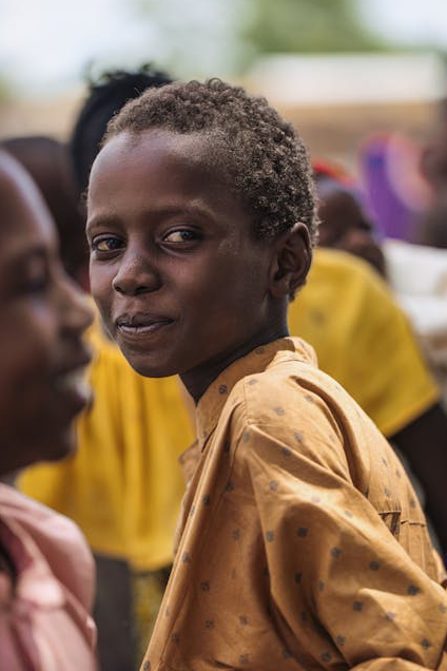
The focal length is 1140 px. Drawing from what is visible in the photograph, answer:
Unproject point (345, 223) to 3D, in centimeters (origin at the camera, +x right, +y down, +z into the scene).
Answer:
(35, -32, 324)

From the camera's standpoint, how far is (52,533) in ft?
4.97

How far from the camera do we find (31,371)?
1.24m

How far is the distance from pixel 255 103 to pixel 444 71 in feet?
45.3

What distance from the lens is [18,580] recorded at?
52.5 inches

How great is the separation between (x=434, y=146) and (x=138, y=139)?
435cm

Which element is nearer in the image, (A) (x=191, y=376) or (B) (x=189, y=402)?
(A) (x=191, y=376)

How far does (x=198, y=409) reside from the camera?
1829 millimetres

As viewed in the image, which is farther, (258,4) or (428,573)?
(258,4)

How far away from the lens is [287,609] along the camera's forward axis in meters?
1.54

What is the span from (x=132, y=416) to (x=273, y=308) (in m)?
1.18

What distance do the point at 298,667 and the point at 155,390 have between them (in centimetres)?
148

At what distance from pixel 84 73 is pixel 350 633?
1815 mm

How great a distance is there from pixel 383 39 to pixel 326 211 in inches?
1560

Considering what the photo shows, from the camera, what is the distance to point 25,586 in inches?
51.8

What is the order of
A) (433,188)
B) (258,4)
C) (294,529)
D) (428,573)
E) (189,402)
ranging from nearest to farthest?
1. (294,529)
2. (428,573)
3. (189,402)
4. (433,188)
5. (258,4)

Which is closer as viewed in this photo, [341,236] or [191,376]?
[191,376]

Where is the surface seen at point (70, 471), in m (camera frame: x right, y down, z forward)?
(-0.41, 0.36, 3.03)

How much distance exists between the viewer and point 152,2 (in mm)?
40651

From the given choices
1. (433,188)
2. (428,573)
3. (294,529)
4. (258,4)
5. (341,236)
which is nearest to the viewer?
(294,529)

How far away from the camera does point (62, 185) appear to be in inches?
132

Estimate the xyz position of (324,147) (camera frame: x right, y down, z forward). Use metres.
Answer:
(0.97, -1.82, 11.00)

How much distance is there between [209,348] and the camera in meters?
1.80
